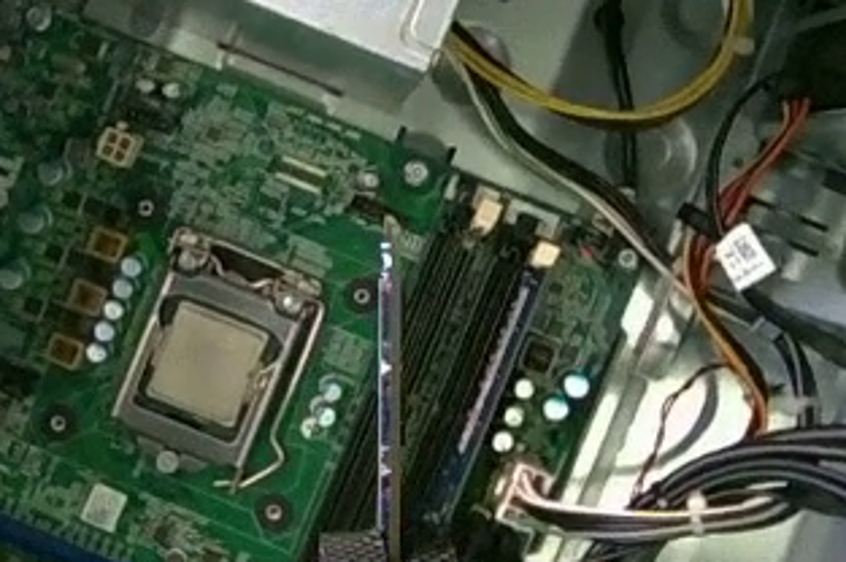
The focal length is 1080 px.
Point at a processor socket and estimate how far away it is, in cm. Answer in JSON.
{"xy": [233, 322], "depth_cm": 33.8}
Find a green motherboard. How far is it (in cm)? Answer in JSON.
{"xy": [77, 452], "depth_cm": 34.4}
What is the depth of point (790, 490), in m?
0.274
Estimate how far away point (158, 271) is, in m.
0.342
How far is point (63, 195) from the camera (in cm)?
34.5
